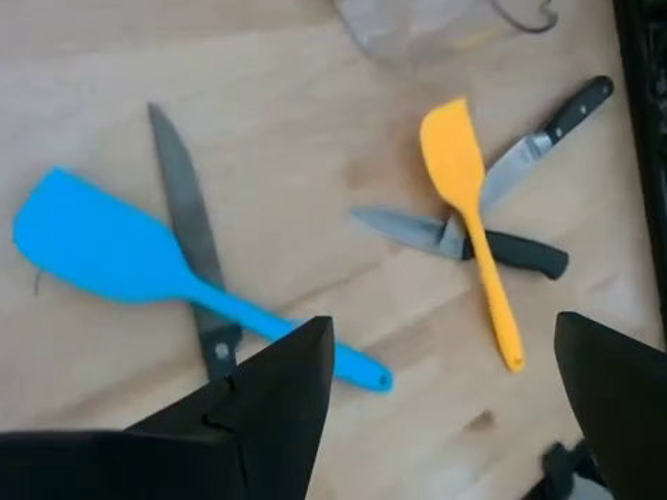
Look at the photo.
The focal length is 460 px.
Imagine looking back at the camera from the far side of the scene. Would the blue spatula @ (109,252) be on your right or left compared to the yellow spatula @ (466,202)?

right

If this image were projected onto a thin translucent screen, which side of the yellow spatula @ (466,202) would the blue spatula @ (109,252) seem to be on, right or left, to someone standing beside the projector?

left

In a camera frame with z pointing forward, is the z-offset from the blue spatula @ (109,252) to the yellow spatula @ (466,202) positive or negative?

positive

If the blue spatula @ (109,252) and the yellow spatula @ (466,202) were slid sideways until both sat on one line of sight from the camera, which would be hidden behind the other, the yellow spatula @ (466,202) or the blue spatula @ (109,252)?

the yellow spatula

